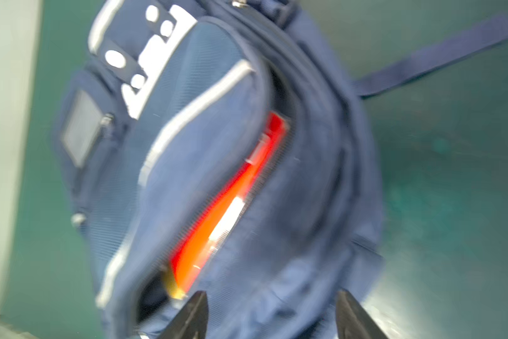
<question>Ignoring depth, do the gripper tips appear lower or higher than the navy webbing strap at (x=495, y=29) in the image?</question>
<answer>The gripper tips are lower in the image.</answer>
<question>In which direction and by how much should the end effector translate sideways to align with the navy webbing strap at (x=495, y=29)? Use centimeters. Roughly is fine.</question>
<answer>Estimate: 22 centimeters right.</answer>
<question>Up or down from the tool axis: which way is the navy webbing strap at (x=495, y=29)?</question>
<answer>You'd move up.</answer>
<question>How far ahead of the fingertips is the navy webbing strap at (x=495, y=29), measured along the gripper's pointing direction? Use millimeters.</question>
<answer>About 177 millimeters along the axis.</answer>
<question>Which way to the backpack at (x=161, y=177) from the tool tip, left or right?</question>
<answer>Easy: left.</answer>
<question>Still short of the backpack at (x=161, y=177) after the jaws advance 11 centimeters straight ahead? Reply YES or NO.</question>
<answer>NO</answer>
